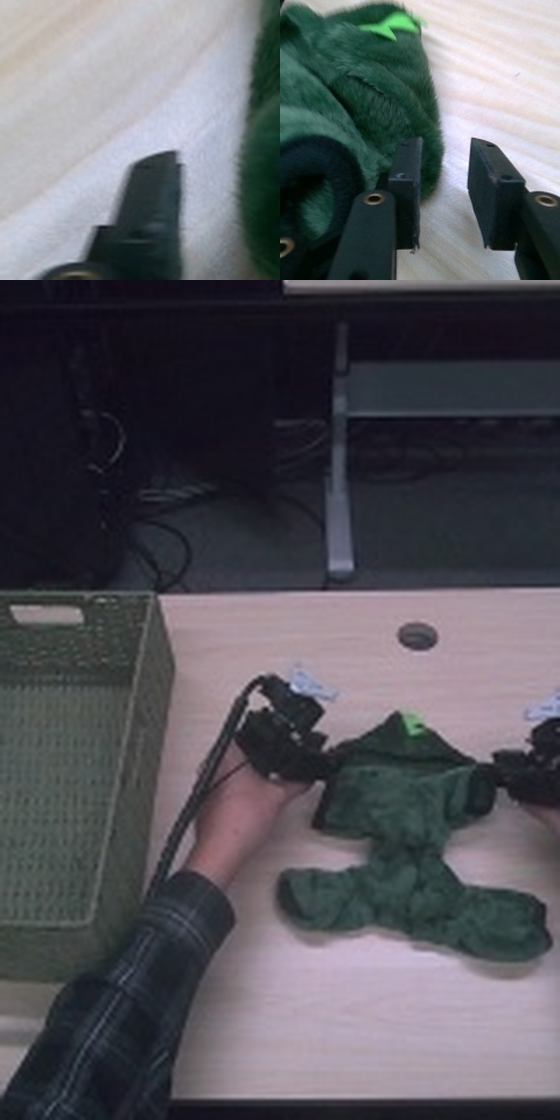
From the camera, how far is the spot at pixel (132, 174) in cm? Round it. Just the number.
10
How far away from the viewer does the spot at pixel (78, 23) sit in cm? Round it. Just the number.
16
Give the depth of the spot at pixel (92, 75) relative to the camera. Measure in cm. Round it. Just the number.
15
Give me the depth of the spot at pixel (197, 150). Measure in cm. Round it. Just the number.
14
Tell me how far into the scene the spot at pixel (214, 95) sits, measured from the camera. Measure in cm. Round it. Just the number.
15
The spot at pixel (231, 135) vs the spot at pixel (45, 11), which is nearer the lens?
spot at pixel (231, 135)
